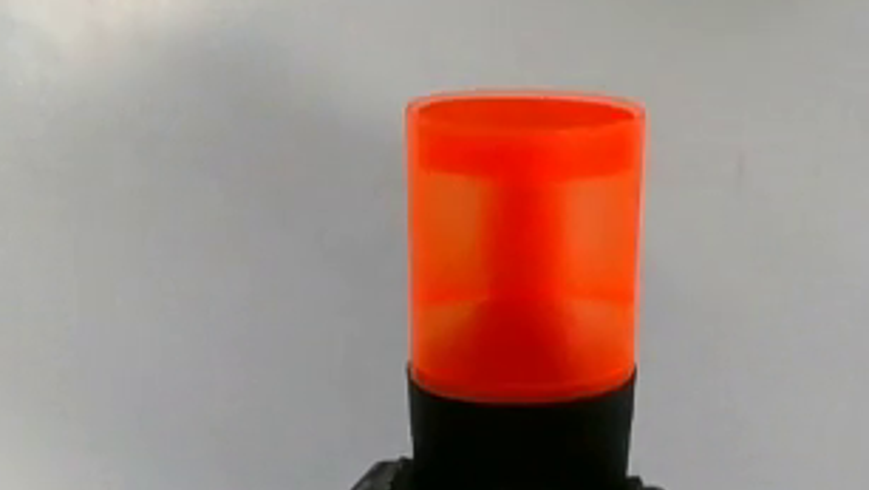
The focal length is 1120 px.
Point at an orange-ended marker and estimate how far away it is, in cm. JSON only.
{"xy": [525, 182], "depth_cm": 12.0}
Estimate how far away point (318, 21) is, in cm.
25.4
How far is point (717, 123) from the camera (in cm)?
29.1
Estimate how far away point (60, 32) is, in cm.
23.7
